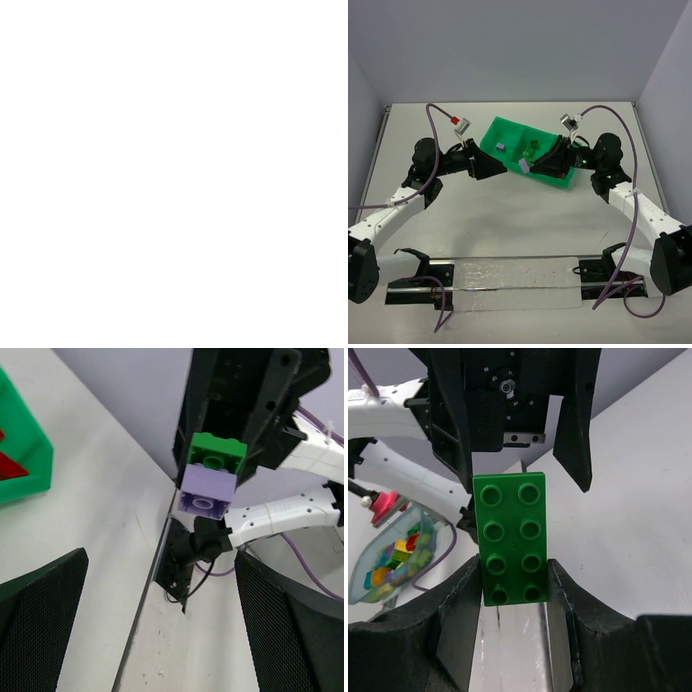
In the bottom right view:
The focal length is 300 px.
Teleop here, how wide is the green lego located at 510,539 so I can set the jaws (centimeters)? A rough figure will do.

Best guess: 3 centimeters.

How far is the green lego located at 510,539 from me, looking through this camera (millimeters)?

It's roughly 132 millimeters from the lens.

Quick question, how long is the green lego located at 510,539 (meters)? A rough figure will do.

Somewhere around 0.06 meters.

